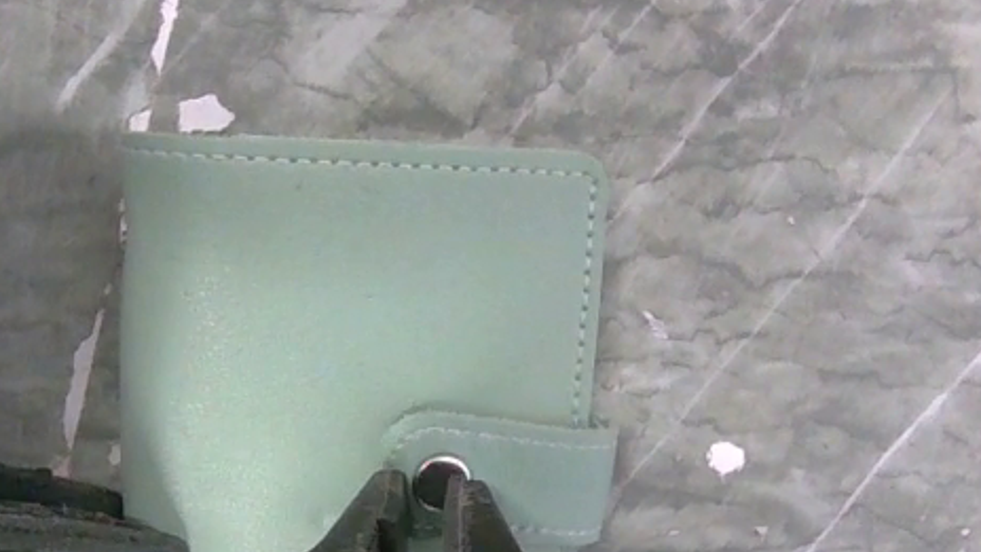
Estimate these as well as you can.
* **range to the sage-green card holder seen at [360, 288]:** 0.152 meters
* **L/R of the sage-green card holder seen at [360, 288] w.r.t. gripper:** left
